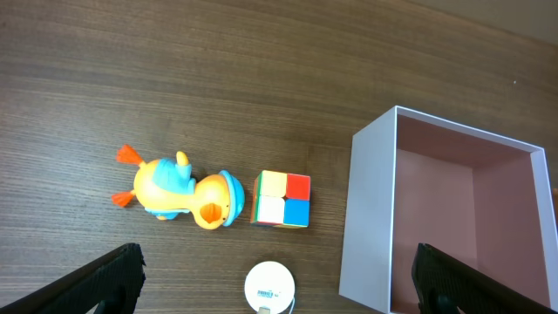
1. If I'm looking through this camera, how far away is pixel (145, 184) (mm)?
249
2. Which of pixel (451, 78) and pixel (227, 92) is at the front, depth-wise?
pixel (227, 92)
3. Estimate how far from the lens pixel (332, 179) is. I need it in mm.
345
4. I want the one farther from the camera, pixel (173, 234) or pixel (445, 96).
pixel (445, 96)
